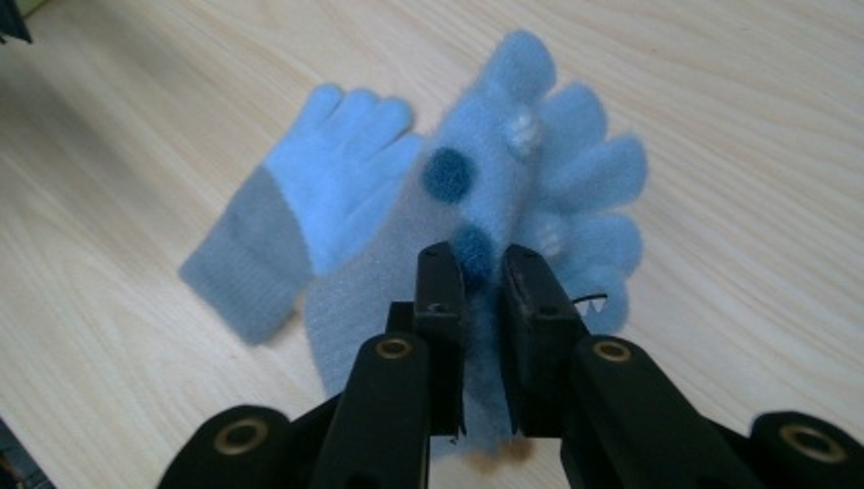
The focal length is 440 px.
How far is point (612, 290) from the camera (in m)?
0.115
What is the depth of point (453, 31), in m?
0.243
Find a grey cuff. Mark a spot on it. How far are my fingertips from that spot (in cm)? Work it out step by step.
Where the fingertips would meet: at (466, 270), depth: about 11.2 cm
Grey cuff: at (247, 269), depth: about 20.4 cm
Ahead = object depth - fingertip depth = 20.4 - 11.2 = 9.2 cm
Right of the fingertips: about -9.3 cm
Down from the fingertips: about 0.5 cm
Straight-line distance = sqrt(ahead^2 + right^2 + down^2) = sqrt(9.2^2 + (-9.3)^2 + 0.5^2) = 13.1 cm
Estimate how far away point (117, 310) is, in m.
0.221
